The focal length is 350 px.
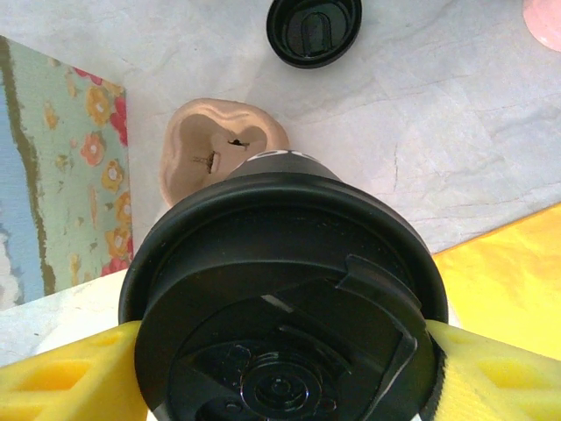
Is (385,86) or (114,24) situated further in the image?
(114,24)

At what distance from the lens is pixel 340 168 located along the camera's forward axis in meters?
0.344

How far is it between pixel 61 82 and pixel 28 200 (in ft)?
0.375

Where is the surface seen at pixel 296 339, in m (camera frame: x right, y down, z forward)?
(0.004, 0.026, 0.071)

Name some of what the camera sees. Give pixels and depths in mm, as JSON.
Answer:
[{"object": "takeout coffee", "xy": [280, 288], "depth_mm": 67}, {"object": "loose black lid", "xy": [314, 31], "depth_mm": 335}]

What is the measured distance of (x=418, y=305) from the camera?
0.073 metres

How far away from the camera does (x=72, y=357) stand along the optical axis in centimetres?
7.2

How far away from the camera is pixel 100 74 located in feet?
1.330

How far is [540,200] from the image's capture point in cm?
30.3

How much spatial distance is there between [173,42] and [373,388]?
40.3 cm

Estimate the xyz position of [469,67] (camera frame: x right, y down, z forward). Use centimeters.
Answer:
(17.5, -13.0, 31.0)

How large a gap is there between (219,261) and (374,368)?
0.041m

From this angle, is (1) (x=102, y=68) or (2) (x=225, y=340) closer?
(2) (x=225, y=340)

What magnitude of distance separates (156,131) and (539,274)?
0.408m

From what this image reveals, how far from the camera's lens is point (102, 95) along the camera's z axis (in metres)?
0.361

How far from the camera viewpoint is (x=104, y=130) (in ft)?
1.194

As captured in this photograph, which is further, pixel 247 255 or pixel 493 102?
pixel 493 102

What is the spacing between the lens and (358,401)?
78 millimetres
